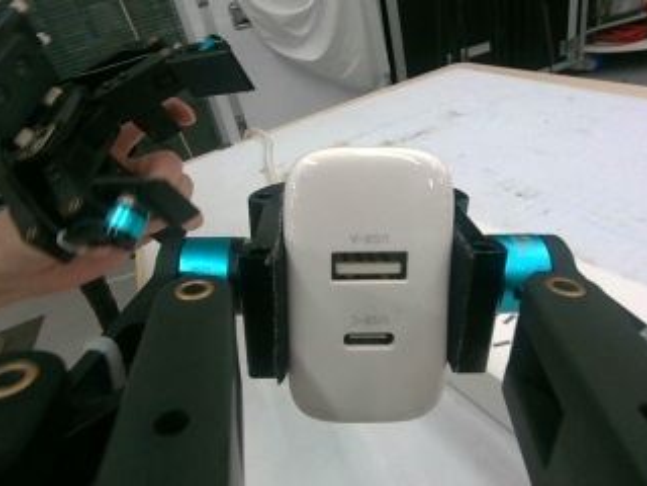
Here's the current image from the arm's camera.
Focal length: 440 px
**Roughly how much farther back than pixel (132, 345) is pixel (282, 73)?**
1.804 m.

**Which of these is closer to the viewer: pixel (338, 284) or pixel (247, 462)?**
Pixel (338, 284).

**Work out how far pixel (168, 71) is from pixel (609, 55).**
3.197 m.

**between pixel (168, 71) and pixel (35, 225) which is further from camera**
Pixel (168, 71).

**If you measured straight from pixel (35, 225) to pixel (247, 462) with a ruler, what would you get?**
0.141 m.

